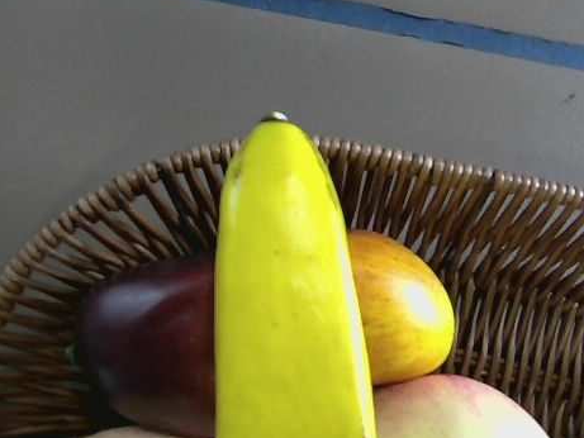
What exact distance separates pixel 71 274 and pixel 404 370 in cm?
11.4

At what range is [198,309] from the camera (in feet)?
0.549

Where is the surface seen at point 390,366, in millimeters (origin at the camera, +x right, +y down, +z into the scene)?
(30, 45, 176)

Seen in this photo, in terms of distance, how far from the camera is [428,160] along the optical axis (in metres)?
0.189

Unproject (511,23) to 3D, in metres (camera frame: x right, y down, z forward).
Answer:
(0.090, -0.080, 0.243)

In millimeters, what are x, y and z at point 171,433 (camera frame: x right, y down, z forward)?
(-37, 66, 178)

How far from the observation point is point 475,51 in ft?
0.792

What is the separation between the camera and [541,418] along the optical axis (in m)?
0.226

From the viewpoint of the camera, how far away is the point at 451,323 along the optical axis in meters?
0.189

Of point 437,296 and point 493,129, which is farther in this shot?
point 493,129

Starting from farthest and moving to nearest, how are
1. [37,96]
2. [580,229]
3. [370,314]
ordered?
[37,96] > [580,229] > [370,314]

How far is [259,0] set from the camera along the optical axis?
0.783 ft

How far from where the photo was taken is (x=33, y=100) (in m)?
0.232

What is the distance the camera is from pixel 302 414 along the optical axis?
130mm

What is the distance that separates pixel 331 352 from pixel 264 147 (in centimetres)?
5.6

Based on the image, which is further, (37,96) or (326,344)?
(37,96)

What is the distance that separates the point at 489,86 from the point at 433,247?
74 mm

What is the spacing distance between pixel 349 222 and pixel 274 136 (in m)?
0.063

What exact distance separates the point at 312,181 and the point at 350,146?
45 millimetres

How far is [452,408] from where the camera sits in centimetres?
16.7

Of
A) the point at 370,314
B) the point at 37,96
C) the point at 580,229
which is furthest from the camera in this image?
the point at 37,96

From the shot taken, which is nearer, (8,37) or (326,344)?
(326,344)

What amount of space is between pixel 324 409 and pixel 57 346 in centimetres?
11.7
